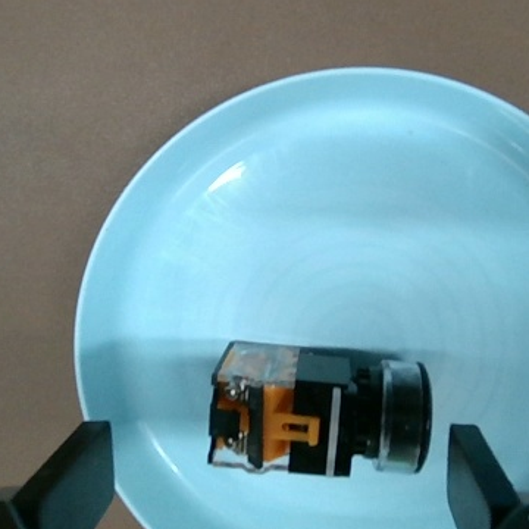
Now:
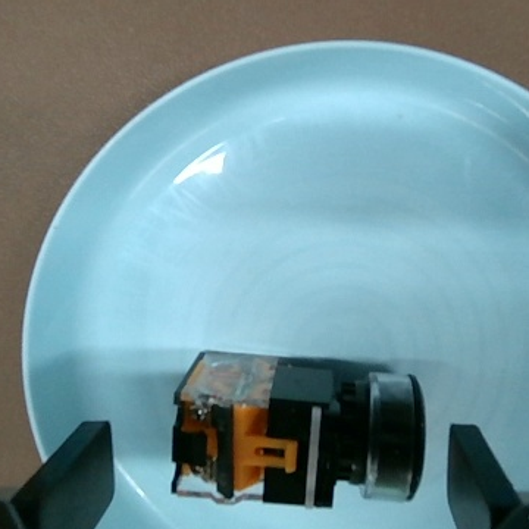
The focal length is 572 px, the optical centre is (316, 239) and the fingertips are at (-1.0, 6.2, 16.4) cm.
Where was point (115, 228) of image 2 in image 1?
[156, 230]
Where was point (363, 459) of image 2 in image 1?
[377, 435]
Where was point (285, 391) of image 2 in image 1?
[308, 374]
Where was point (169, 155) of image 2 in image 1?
[205, 166]
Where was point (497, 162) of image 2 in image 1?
[496, 173]
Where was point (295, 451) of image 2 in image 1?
[318, 427]
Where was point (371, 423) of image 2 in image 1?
[383, 405]
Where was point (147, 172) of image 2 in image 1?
[185, 181]
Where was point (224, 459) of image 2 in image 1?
[254, 433]
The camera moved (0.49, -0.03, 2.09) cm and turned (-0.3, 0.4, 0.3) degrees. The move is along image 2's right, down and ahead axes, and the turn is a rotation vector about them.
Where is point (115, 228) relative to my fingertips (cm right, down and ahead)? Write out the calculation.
Same point in image 1: (156, 230)
Lens distortion: small
Without the rotation = (156, 230) rotated by (0.3, -0.4, -0.3) degrees = (152, 228)
Parallax in x = 152 - 115 = 37 px
Pixels from centre = 152 - 316 = -164 px
Depth = (focal length * move right - pixels from centre * move ahead) / parallax = (572 * 0.49 - (-164) * 2.09) / 37 = (280.28 - (-342.76)) / 37 = 623.04 / 37 = 16.8 cm
Right of the camera = (x - centre x) * depth / focal length = (115 - 316) * 16.8 / 572 = -5.9 cm
Down from the camera = (y - centre y) * depth / focal length = (228 - 239) * 16.8 / 572 = -0.3 cm
Offset = (right, down, depth) - fingertips = (-5.9, -0.3, 16.8) - (-1.0, 6.2, 16.4) = (-4.9, -6.5, 0.4) cm
Is that point where the fingertips would close? no
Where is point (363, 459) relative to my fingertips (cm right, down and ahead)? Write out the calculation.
Same point in image 1: (377, 435)
Lens distortion: small
Without the rotation = (377, 435) rotated by (0.3, -0.4, -0.3) degrees = (374, 431)
Parallax in y = 431 - 459 = -28 px
Pixels from centre = 431 - 239 = 192 px
Depth = (focal length * move down - pixels from centre * move ahead) / parallax = (572 * (-0.03) - 192 * 2.09) / (-28) = (-17.16 - 401.28) / (-28) = -418.44 / (-28) = 14.9 cm
Right of the camera = (x - centre x) * depth / focal length = (363 - 316) * 14.9 / 572 = 1.2 cm
Down from the camera = (y - centre y) * depth / focal length = (459 - 239) * 14.9 / 572 = 5.7 cm
Offset = (right, down, depth) - fingertips = (1.2, 5.7, 14.9) - (-1.0, 6.2, 16.4) = (2.2, -0.5, -1.5) cm
Is that point where the fingertips would close? maybe
